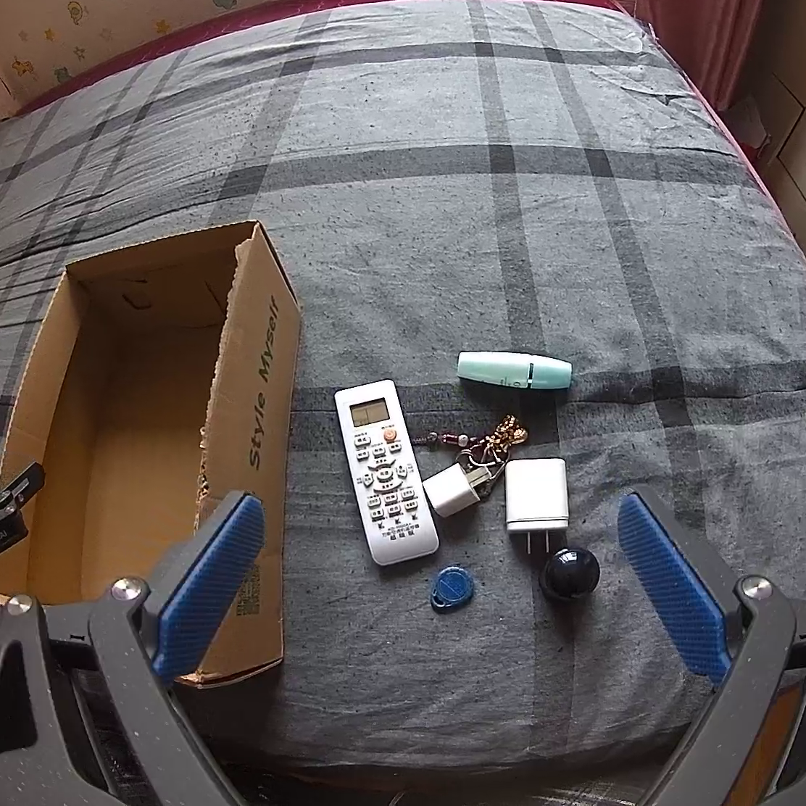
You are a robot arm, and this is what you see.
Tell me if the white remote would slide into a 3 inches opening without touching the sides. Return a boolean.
True
